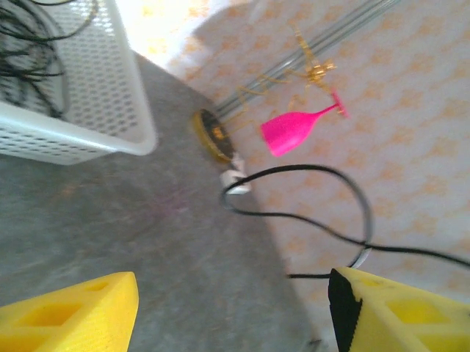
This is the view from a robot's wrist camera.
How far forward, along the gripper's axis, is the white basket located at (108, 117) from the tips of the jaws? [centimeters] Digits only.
27.1
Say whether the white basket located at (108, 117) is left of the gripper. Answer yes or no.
yes
